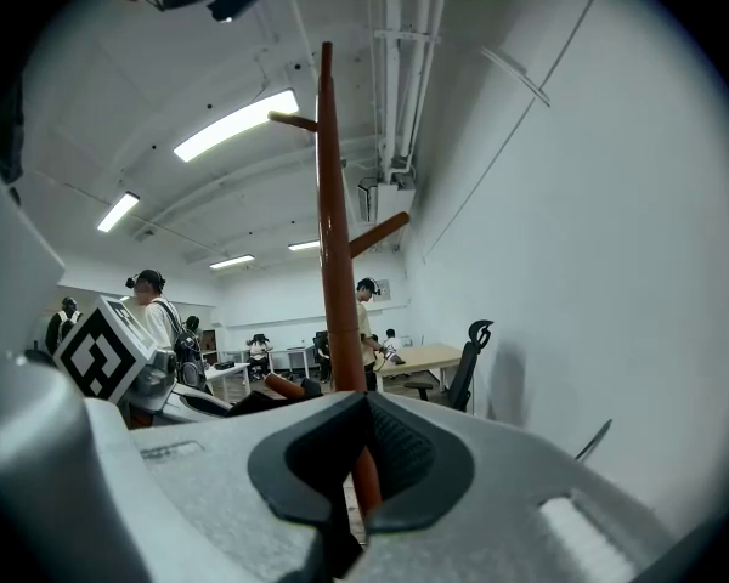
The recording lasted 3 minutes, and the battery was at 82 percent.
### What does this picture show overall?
A gripper holds a brown, branch-like upright object in a white-walled room with desks, chairs and several people in the background.

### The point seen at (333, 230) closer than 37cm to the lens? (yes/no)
Yes.

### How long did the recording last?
The recording lasted 3 minutes.

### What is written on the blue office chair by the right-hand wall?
The chair is black, not blue, and no writing is visible on it.

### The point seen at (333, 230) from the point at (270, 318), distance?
Somewhere around 515cm.

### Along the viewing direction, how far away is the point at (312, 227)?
About 396cm from the camera.

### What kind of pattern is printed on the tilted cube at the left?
A black and white square marker pattern

